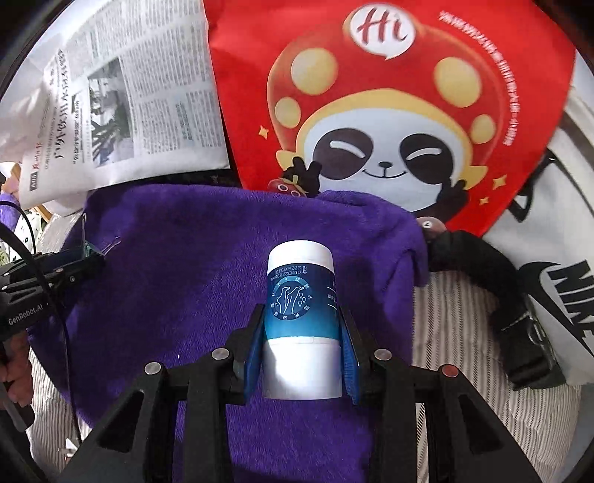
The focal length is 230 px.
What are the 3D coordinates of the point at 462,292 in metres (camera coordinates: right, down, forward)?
(0.137, 0.034, 0.157)

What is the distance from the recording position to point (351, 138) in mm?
123

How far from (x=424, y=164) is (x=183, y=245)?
0.194 meters

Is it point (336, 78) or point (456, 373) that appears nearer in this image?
point (456, 373)

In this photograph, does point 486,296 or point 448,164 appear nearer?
point 448,164

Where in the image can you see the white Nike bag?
[557, 230]

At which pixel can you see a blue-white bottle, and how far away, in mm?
[302,319], 90 mm

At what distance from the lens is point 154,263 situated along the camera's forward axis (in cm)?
17.0

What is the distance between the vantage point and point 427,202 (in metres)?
0.146

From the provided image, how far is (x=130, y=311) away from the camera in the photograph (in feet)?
0.481

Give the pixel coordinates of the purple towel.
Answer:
[186, 282]

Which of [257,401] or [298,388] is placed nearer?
[298,388]

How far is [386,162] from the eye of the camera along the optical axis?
130 mm

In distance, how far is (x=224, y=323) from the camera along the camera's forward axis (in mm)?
145

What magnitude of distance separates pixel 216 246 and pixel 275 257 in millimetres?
87

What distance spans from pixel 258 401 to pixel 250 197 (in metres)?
0.140

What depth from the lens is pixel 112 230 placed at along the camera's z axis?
18.7 cm

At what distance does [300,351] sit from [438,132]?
0.446 ft

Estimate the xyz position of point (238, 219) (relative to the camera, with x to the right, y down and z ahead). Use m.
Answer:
(-0.049, -0.026, 0.172)

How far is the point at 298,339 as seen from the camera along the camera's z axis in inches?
3.38
